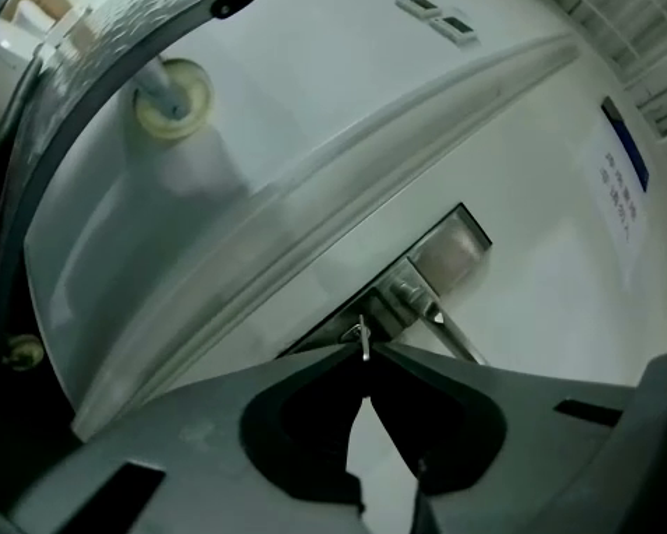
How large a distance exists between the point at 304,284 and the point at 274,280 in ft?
0.120

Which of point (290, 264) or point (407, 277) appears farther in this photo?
point (290, 264)

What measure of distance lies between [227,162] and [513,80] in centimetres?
52.1

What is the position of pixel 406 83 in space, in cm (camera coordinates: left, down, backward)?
(-10.4, -27.7, -23.6)

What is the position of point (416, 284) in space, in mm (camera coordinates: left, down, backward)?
(-89, 20, -218)

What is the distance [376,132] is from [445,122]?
0.104 meters

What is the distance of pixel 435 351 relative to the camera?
0.231 m

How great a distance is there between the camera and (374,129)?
0.236 m

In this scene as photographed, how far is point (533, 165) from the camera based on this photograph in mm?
212

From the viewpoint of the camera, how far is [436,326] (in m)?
0.166

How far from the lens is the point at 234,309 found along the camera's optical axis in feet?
0.825

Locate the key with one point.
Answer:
(364, 343)

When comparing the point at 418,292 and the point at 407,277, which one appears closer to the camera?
the point at 418,292

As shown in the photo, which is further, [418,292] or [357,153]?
[357,153]

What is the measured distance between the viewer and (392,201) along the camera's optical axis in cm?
22.9

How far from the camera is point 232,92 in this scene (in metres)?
0.273

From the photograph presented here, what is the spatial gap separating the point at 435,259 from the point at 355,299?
9.9cm

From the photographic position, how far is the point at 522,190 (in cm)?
21.6
